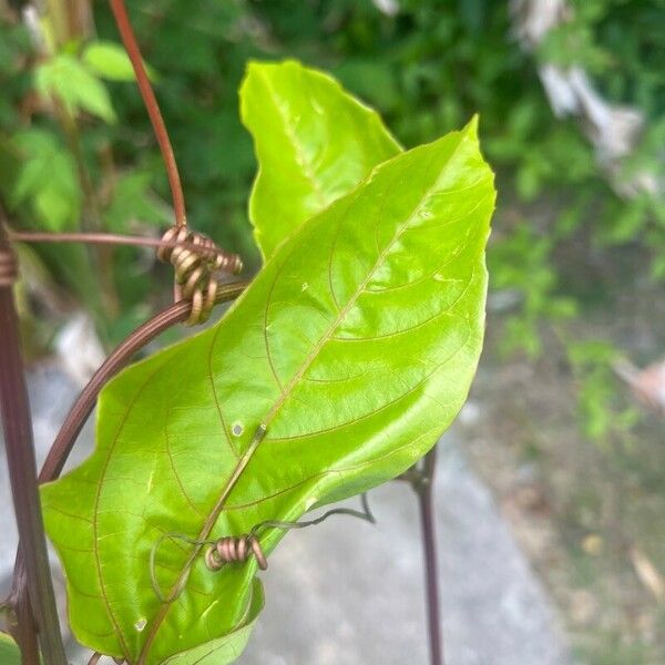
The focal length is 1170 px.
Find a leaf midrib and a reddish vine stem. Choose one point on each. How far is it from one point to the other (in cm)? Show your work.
Leaf midrib: pixel (279, 405), depth ~ 23.0 cm
Reddish vine stem: pixel (102, 241), depth ~ 21.7 cm
Offset in the image plane ~ 4.5 cm
Depth offset = 23.0 - 21.7 = 1.3 cm
Distance = sqrt(offset in the image plane**2 + depth offset**2) = sqrt(4.5**2 + 1.3**2) = 4.7 cm
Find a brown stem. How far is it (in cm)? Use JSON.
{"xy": [94, 390], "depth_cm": 21.4}
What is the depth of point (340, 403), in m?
0.229
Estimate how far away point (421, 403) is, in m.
0.225
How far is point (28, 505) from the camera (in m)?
0.194
